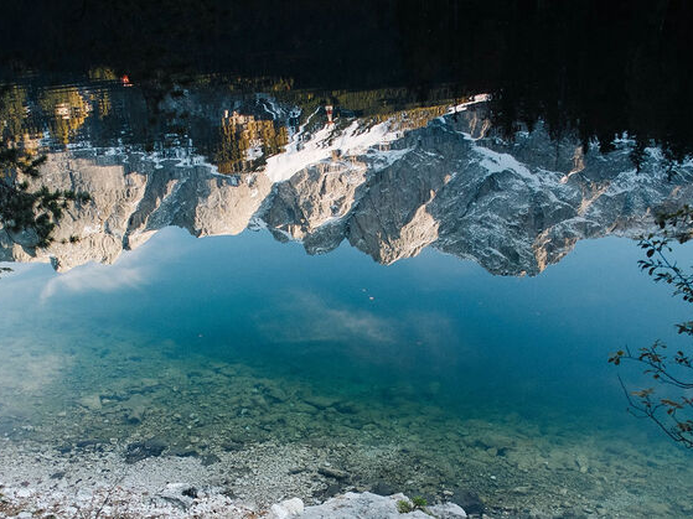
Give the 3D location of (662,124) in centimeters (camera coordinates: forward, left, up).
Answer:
(2007, -1164, 498)

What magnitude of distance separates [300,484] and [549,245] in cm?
1225

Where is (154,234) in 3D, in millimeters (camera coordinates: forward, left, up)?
(21447, 7318, 945)

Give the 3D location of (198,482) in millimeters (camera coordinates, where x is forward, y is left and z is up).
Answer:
(8518, 2237, -3390)

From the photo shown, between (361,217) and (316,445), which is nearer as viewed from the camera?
(316,445)

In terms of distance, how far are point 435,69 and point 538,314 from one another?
24289 millimetres

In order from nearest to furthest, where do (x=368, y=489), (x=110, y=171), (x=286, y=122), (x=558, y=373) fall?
(x=368, y=489), (x=558, y=373), (x=110, y=171), (x=286, y=122)

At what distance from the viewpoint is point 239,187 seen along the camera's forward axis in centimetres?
2297

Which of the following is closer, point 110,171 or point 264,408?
point 264,408

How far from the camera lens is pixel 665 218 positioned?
4626 mm

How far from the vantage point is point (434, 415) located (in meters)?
10.4

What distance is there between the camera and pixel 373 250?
1871 cm

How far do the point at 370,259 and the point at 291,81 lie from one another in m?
22.4

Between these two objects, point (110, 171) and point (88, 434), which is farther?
point (110, 171)

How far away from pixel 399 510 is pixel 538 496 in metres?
2.44

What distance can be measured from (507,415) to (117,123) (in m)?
26.5

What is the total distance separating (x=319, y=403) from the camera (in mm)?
10782

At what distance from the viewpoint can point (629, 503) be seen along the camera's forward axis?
8020 millimetres

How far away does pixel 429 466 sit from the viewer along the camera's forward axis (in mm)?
8882

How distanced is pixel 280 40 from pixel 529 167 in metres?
34.8

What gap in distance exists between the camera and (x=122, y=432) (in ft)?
32.2

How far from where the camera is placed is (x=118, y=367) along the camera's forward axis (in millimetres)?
12142

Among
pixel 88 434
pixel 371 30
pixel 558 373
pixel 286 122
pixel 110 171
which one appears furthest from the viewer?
pixel 371 30
